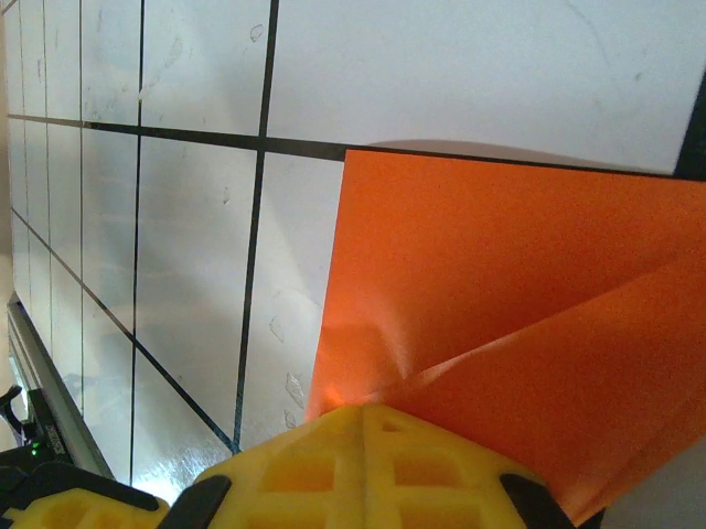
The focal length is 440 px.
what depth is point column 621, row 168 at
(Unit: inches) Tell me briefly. Measured from the camera, point column 621, row 168 is 2.4 in away.
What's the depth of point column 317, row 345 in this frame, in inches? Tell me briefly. Point column 317, row 345 sits 4.4 in from the camera.
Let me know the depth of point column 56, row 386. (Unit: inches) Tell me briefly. The distance between the lens and point column 56, row 386 is 14.6 in.
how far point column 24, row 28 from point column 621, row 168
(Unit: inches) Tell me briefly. Point column 24, row 28 and point column 621, row 168 sit about 18.8 in from each other.
